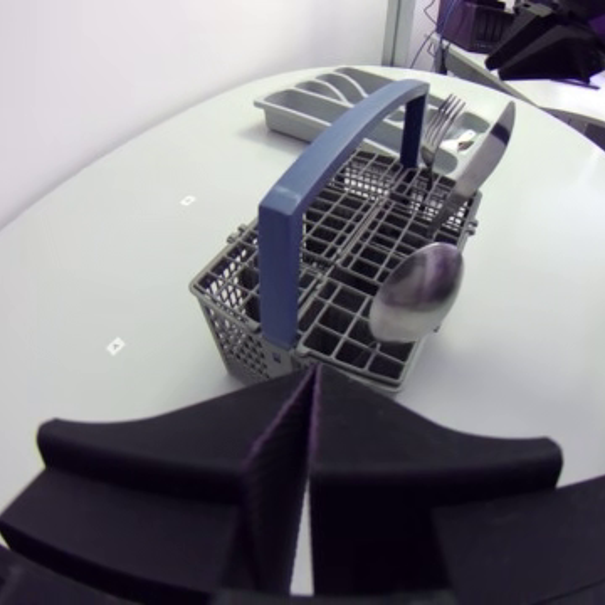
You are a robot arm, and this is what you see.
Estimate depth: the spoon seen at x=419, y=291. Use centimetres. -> ~14.5 centimetres
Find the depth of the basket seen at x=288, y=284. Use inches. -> ~6.9 inches
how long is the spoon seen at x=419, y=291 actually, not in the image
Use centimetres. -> ~4.9 centimetres
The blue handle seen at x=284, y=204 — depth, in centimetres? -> ~15.2 centimetres
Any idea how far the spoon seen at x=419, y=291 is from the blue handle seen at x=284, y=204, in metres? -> ~0.064 metres
